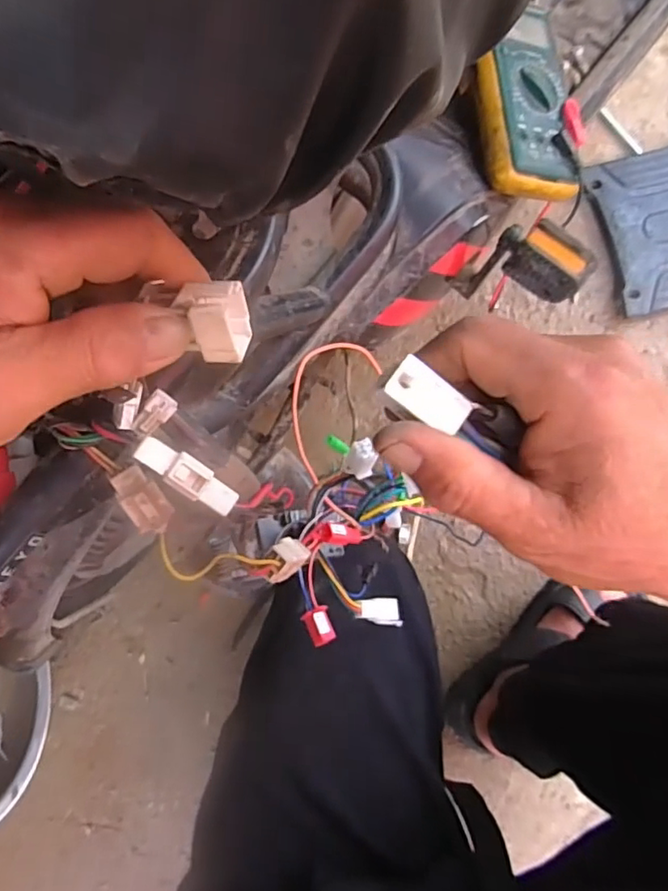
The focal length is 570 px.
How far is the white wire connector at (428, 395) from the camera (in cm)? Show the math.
Endpoints: (390, 376), (460, 428)
True size ~ 3.1 cm
Apparent size = sqrt((460 - 390)**2 + (428 - 376)**2) = 87 px
Depth = focal length * true size / apparent size = 570 * 3.1 / 87 = 20.3 cm
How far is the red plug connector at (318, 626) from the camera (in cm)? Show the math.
Endpoints: (312, 608), (329, 643)
True size ~ 2.4 cm
Apparent size = sqrt((329 - 312)**2 + (643 - 608)**2) = 39 px
Depth = focal length * true size / apparent size = 570 * 2.4 / 39 = 35.1 cm
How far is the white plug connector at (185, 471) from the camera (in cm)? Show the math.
Endpoints: (139, 444), (234, 507)
True size ~ 4.3 cm
Apparent size = sqrt((234 - 139)**2 + (507 - 444)**2) = 114 px
Depth = focal length * true size / apparent size = 570 * 4.3 / 114 = 21.5 cm
